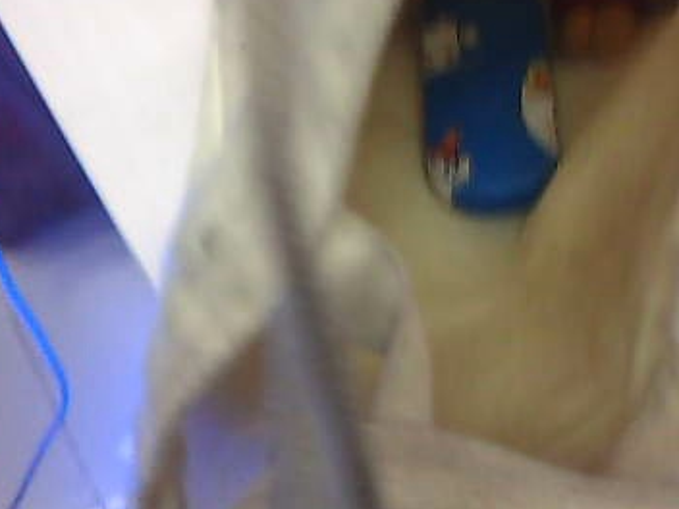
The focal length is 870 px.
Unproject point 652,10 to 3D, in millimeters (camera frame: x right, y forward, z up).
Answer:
(161, 435, 126)

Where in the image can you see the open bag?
[666, 278]

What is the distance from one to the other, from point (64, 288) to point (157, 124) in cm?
92.0

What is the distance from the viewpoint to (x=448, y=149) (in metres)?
0.39

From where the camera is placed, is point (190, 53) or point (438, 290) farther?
point (190, 53)

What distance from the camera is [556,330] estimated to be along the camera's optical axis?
32.5 cm

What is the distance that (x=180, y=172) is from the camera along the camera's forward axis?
1.408ft

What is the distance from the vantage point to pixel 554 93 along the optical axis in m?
0.41

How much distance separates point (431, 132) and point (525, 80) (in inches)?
2.17

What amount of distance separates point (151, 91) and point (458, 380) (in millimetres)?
229

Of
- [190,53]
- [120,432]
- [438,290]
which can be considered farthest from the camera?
[120,432]

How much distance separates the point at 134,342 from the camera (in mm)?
1254

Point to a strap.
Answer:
(299, 334)

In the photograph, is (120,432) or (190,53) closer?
(190,53)

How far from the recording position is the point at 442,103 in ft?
1.33

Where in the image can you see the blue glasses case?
[485,112]

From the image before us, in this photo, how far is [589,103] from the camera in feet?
1.35

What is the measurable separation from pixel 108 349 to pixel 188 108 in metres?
0.86

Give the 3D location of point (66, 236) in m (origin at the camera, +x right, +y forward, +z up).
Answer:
(-0.400, 1.360, 0.029)

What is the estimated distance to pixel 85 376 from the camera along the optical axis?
123.2cm
